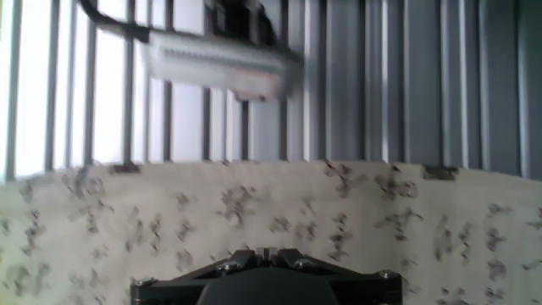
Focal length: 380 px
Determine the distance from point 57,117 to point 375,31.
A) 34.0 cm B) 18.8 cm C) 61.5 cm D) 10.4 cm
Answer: A
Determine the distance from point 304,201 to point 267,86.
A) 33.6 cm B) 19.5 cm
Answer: B
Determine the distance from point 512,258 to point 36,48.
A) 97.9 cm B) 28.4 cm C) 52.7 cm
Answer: C
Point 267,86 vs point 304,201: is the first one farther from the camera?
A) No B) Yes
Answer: A
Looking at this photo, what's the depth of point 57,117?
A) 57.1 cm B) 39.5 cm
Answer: B
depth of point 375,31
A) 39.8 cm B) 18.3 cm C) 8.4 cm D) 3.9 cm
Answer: A
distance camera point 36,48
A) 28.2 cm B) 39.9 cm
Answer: B
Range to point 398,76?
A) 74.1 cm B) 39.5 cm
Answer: B
